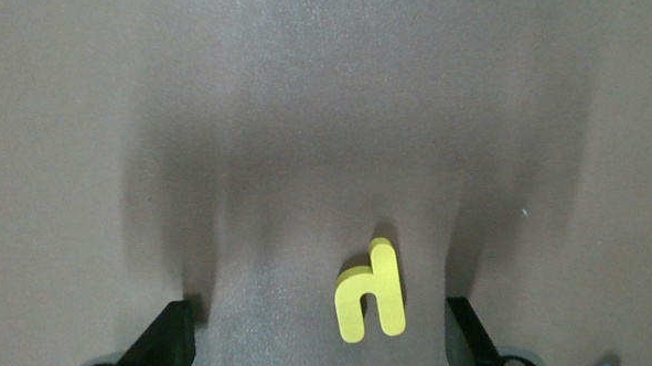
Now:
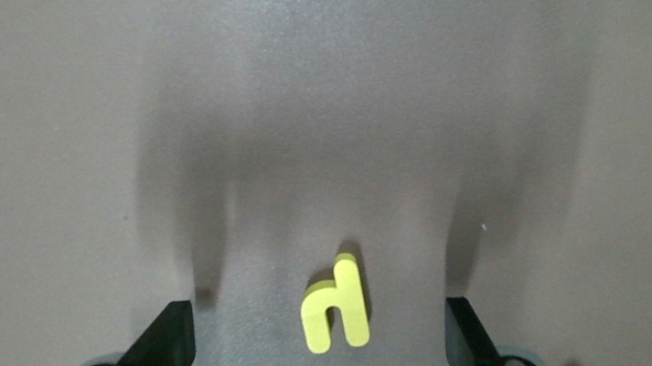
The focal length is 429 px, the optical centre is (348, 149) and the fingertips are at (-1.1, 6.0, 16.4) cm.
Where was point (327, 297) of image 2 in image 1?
[362, 283]
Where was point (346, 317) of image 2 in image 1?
[382, 304]
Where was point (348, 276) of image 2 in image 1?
[385, 261]
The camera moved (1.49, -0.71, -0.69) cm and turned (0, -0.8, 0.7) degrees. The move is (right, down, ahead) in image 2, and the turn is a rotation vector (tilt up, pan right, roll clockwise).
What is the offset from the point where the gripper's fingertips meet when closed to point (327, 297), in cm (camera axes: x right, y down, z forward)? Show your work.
Same point in image 1: (362, 283)
Lens distortion: small
Corrected for the turn = (362, 283) rotated by (0, 0.8, -0.7) degrees = (370, 283)
Disparity in x = 370 - 327 = 43 px
Pixels from centre = 370 - 348 = 22 px
Depth = (focal length × move right - pixels from centre × move ahead) / disparity = (429 × 1.49 - 22 × (-0.69)) / 43 = (639.21 - (-15.18)) / 43 = 654.39 / 43 = 15.2 cm
Right of the camera = (x - centre x) × depth / focal length = (327 - 348) × 15.2 / 429 = -0.7 cm
Down from the camera = (y - centre y) × depth / focal length = (297 - 149) × 15.2 / 429 = 5.2 cm
Offset = (right, down, depth) - fingertips = (-0.7, 5.2, 15.2) - (-1.1, 6.0, 16.4) = (0.4, -0.8, -1.2) cm
Is that point where the fingertips would close? yes
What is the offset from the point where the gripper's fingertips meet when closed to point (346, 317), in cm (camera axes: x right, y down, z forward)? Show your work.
Same point in image 1: (382, 304)
Lens distortion: small
Corrected for the turn = (382, 304) rotated by (0, 0.8, -0.7) degrees = (390, 304)
Disparity in x = 390 - 346 = 44 px
Pixels from centre = 390 - 348 = 42 px
Depth = (focal length × move right - pixels from centre × move ahead) / disparity = (429 × 1.49 - 42 × (-0.69)) / 44 = (639.21 - (-28.98)) / 44 = 668.19 / 44 = 15.2 cm
Right of the camera = (x - centre x) × depth / focal length = (346 - 348) × 15.2 / 429 = -0.1 cm
Down from the camera = (y - centre y) × depth / focal length = (317 - 149) × 15.2 / 429 = 6.0 cm
Offset = (right, down, depth) - fingertips = (-0.1, 6.0, 15.2) - (-1.1, 6.0, 16.4) = (1.0, 0.0, -1.2) cm
Is that point where the fingertips would close? yes
